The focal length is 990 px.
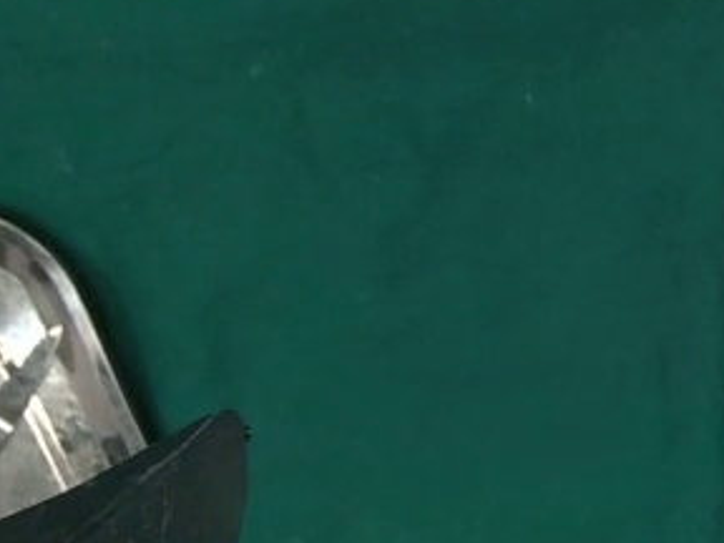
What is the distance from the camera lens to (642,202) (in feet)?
0.865

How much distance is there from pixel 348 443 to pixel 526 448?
55 millimetres

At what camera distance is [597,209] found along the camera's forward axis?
267mm

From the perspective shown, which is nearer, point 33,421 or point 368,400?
point 368,400

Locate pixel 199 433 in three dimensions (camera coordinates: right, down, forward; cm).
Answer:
(-2.1, 2.2, 13.6)

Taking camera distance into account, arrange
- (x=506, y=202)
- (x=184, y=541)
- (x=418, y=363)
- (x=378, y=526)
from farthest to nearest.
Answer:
(x=378, y=526) > (x=418, y=363) > (x=506, y=202) > (x=184, y=541)

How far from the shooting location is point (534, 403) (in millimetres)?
291

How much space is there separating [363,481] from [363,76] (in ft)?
0.414

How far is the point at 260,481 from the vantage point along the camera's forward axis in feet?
1.050

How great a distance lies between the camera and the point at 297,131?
0.276 meters

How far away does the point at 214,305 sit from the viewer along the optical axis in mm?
300

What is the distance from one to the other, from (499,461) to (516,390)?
1.00 inches

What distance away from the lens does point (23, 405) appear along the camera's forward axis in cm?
32.6

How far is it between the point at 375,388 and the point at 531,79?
0.338ft

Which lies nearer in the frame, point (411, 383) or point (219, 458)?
point (219, 458)

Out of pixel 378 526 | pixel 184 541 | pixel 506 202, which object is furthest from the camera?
pixel 378 526

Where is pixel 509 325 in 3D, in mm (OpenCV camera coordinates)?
(43, 16, 284)

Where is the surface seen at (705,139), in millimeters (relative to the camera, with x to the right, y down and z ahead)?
(91, -35, 254)

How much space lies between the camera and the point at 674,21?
0.806 ft

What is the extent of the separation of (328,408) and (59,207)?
96 millimetres

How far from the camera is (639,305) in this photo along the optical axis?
27.4 cm

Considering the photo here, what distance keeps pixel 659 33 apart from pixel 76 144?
0.528 ft

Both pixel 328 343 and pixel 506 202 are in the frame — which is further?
pixel 328 343
